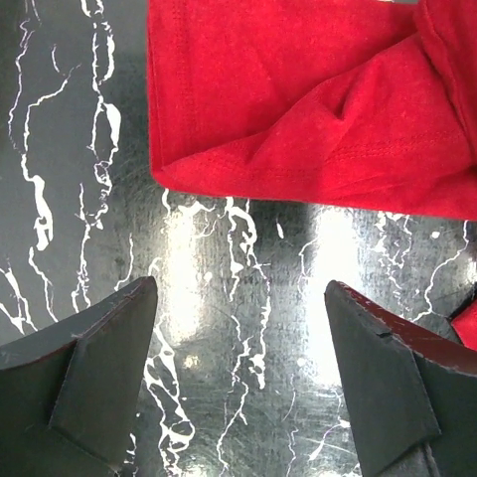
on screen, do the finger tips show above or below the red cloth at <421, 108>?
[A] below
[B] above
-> [A]
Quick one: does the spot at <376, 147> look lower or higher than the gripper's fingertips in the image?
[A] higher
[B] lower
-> [A]
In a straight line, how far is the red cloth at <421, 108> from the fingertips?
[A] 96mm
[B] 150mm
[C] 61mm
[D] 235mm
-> [B]
